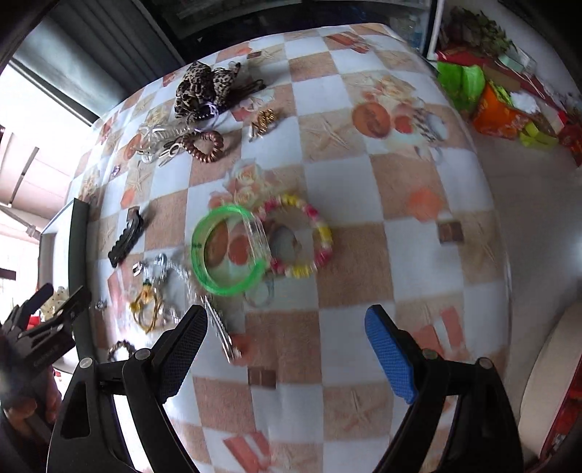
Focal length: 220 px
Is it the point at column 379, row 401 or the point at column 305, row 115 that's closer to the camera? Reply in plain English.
The point at column 379, row 401 is in front.
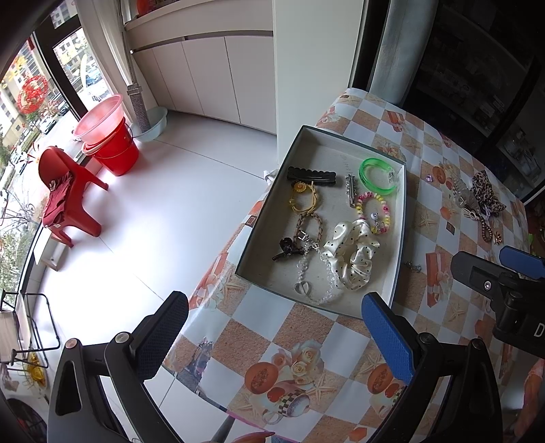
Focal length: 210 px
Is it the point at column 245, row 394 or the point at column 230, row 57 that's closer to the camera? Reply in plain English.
The point at column 245, row 394 is in front.
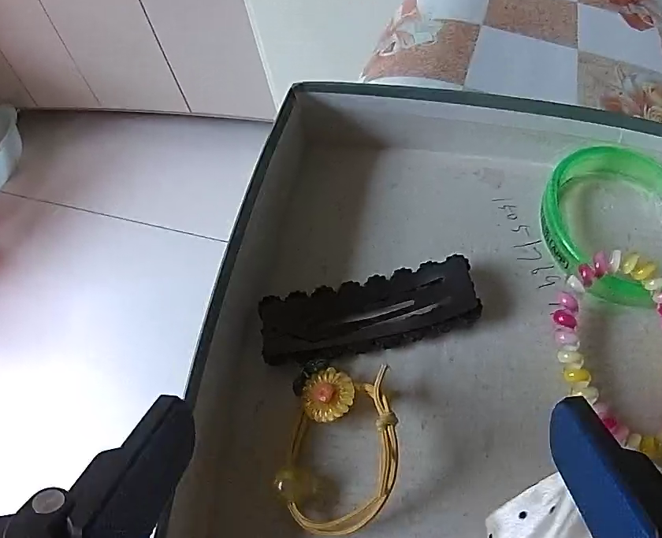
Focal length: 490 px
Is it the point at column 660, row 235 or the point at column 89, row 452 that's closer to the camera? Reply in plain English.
The point at column 660, row 235 is in front.
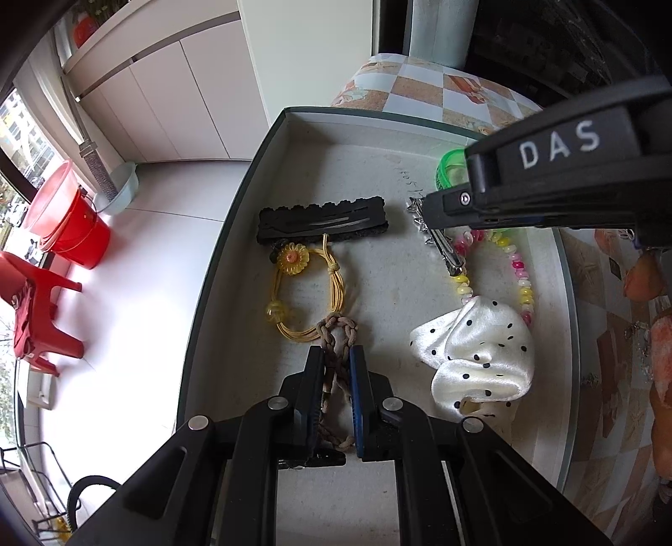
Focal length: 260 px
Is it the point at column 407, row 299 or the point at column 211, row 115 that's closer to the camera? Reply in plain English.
The point at column 407, row 299 is in front.
